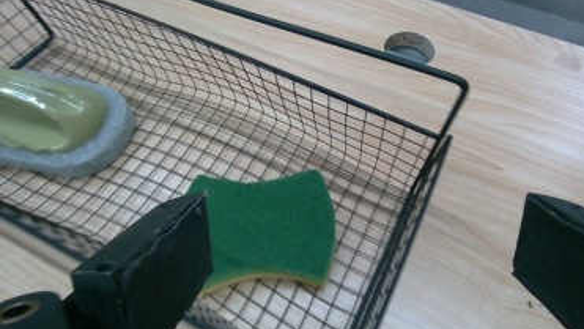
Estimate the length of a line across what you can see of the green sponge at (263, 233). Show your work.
Physical span ≈ 6.1 cm
Edges: (260, 182), (266, 275)
Span in the image = √((266 − 260)² + (275 − 182)²) = 93 px
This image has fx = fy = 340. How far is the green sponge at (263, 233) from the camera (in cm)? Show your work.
Depth = focal length × physical span / span in the image = 340 × 6.1 / 93 = 22.3 cm
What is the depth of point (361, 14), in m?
0.358
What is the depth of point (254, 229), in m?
0.214
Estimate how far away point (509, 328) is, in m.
0.216
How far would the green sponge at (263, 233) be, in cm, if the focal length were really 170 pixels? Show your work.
Depth = focal length × physical span / span in the image = 170 × 6.1 / 93 = 11.2 cm
